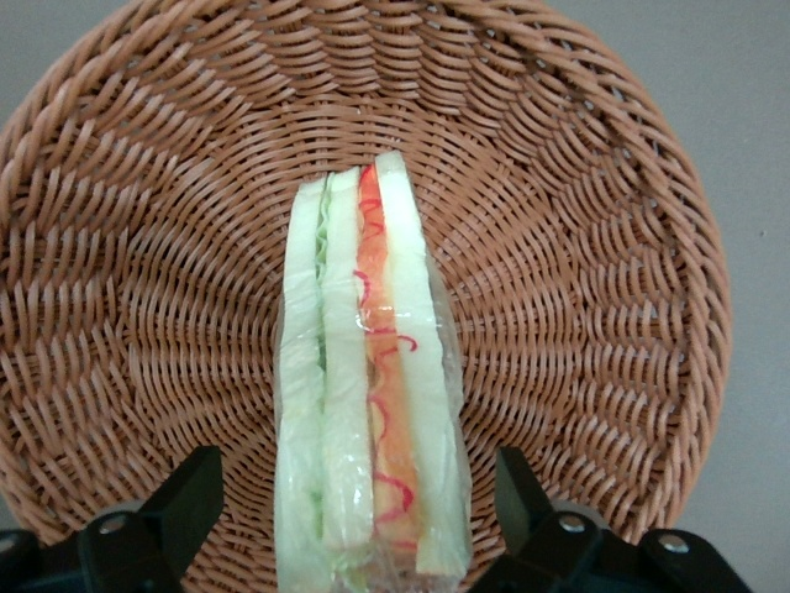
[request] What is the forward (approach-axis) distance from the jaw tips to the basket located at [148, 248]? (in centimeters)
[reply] 6.8 cm
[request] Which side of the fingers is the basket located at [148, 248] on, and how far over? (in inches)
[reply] Left: 4.0 in
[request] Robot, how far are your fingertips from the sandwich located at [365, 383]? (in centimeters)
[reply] 4.5 cm
